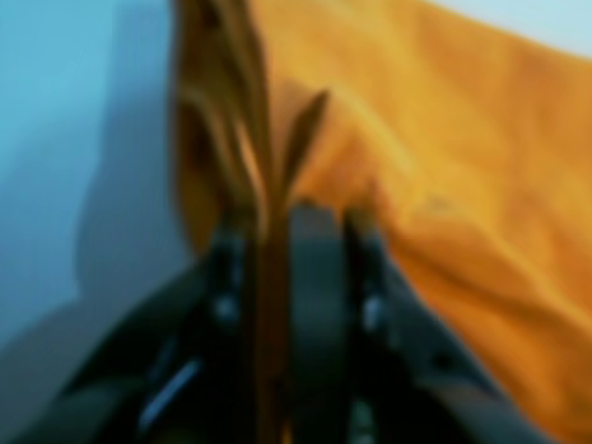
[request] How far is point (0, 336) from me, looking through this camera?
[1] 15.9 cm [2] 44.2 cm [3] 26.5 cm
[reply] [1] 15.9 cm
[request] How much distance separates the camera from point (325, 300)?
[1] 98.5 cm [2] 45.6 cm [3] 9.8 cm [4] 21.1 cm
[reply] [3] 9.8 cm
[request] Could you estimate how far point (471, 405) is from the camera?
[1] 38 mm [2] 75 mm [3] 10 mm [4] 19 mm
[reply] [2] 75 mm
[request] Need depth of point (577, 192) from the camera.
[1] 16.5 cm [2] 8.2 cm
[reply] [1] 16.5 cm
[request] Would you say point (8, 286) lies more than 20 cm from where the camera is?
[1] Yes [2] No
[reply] [2] No
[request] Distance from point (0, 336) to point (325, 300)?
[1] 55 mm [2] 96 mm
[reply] [2] 96 mm
